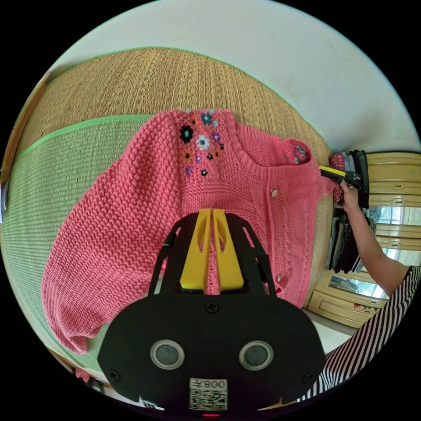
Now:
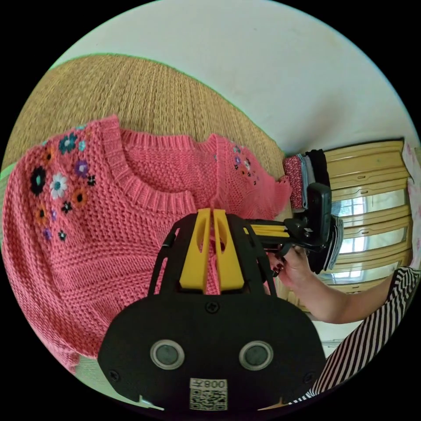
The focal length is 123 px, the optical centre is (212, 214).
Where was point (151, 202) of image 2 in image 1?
[251, 169]
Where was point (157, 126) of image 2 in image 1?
[247, 119]
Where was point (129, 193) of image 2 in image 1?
[241, 160]
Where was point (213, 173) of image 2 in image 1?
[281, 158]
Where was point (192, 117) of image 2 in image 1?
[265, 114]
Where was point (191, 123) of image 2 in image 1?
[265, 119]
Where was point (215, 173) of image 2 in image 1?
[282, 158]
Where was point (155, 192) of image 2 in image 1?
[254, 163]
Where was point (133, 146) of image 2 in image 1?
[239, 131]
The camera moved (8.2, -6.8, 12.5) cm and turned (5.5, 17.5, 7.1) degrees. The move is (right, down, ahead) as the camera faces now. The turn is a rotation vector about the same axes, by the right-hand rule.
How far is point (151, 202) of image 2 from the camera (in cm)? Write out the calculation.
Same point in image 1: (251, 169)
Lens distortion: too large to triangulate
Estimated depth ≈ 16.4 cm
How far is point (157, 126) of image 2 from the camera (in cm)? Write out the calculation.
Same point in image 1: (247, 119)
Lens distortion: too large to triangulate
Estimated depth ≈ 18.5 cm
